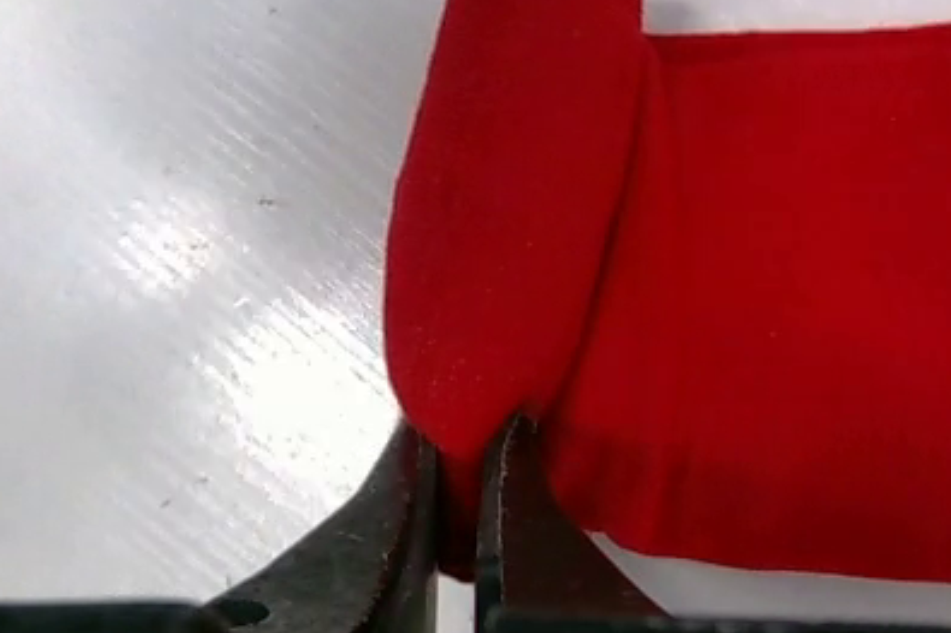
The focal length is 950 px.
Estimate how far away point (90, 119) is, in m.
0.18
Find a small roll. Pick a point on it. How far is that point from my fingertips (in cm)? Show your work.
Where the fingertips would meet: at (469, 440), depth ~ 14.9 cm
Small roll: at (511, 162), depth ~ 13.3 cm
Forward = object depth - fingertip depth = 13.3 - 14.9 = -1.6 cm
Right of the fingertips ~ 0.6 cm
Down from the fingertips ~ -4.1 cm
Distance = sqrt(forward**2 + right**2 + down**2) = sqrt((-1.6)**2 + 0.6**2 + (-4.1)**2) = 4.4 cm
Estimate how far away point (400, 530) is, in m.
0.10
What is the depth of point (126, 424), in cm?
17.4
